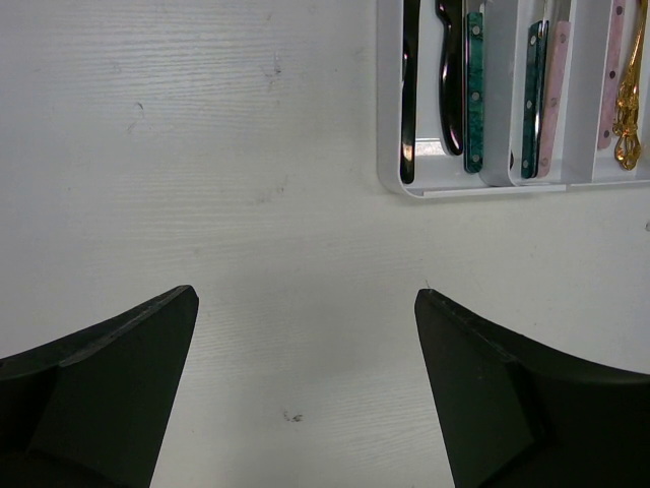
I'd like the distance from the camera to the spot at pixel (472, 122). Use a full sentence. The distance between the lens and the spot at pixel (472, 122) is 0.30 m.
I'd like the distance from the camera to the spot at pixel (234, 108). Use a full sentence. The distance between the lens and the spot at pixel (234, 108) is 0.27 m.
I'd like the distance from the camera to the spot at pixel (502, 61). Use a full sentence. The distance between the lens and the spot at pixel (502, 61) is 0.28 m.
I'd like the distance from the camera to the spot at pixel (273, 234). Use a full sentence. The distance between the lens and the spot at pixel (273, 234) is 0.30 m.
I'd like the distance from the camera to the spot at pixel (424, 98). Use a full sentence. The distance between the lens and the spot at pixel (424, 98) is 0.30 m.
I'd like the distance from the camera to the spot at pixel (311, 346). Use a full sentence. The distance between the lens and the spot at pixel (311, 346) is 0.32 m.
